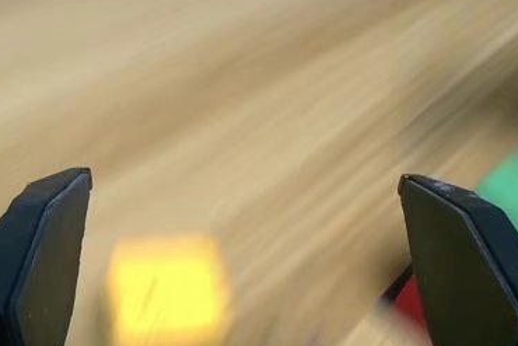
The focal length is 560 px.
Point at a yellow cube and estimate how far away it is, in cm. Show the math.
Position in the image: (168, 292)
Opposite edges: (109, 307), (229, 298)
Apparent size = √((229 − 109)² + (307 − 298)²) = 120 px
Physical size ≈ 4.2 cm
Distance = focal length × physical size / apparent size = 560 × 4.2 / 120 = 19.6 cm
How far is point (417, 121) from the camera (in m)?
0.356
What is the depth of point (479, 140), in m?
0.349
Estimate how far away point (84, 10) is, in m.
0.400
